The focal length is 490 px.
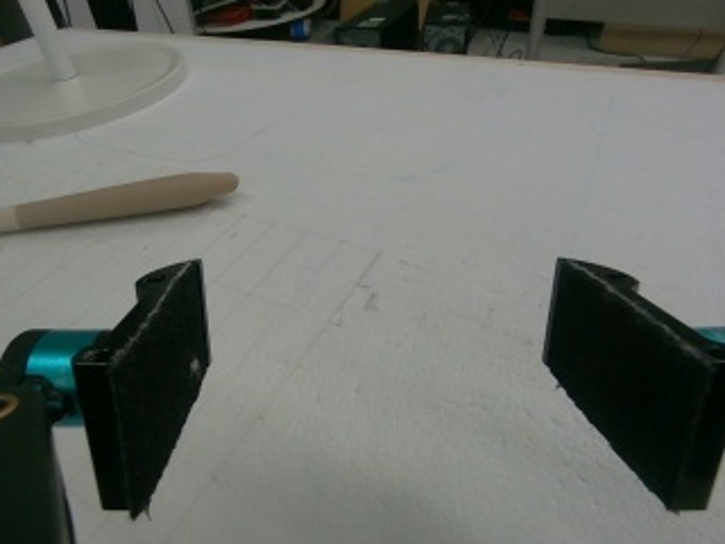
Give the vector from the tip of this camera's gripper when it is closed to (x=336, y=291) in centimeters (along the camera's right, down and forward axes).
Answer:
(-1.2, 0.2, 9.4)

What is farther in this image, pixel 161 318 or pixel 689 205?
pixel 689 205

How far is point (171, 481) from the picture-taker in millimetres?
145

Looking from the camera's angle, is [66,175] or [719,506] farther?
[66,175]

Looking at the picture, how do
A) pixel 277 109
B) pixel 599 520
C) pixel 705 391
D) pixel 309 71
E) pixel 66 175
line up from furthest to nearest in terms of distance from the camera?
1. pixel 309 71
2. pixel 277 109
3. pixel 66 175
4. pixel 599 520
5. pixel 705 391

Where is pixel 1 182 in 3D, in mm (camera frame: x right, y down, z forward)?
(-232, -57, 297)

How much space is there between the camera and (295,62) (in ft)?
1.446

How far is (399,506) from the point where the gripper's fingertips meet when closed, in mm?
65

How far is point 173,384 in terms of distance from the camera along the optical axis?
0.081 m

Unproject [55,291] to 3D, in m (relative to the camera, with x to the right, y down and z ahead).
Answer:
(-0.140, 0.009, 0.214)

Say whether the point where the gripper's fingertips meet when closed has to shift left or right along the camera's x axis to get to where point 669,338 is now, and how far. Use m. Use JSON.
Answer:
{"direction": "right", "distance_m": 0.043}

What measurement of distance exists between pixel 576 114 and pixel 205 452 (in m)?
0.298

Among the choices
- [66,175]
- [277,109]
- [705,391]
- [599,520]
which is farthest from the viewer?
[277,109]

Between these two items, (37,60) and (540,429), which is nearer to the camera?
(540,429)

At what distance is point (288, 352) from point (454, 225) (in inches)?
4.11

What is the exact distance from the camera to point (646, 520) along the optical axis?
13.5 cm

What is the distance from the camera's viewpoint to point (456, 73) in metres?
0.391

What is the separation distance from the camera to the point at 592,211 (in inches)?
9.51

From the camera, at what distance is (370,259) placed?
221 mm

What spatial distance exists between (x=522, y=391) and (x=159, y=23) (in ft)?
5.434

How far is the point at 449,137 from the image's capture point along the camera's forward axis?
0.309m

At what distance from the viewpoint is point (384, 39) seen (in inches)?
62.73

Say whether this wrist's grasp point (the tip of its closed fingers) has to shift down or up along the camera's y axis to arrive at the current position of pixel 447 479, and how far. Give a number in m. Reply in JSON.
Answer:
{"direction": "down", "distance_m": 0.053}

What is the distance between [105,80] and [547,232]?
0.380m

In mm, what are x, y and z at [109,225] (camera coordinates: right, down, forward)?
(-135, -25, 252)

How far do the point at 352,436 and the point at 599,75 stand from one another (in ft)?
1.107

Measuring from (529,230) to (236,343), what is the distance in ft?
0.462
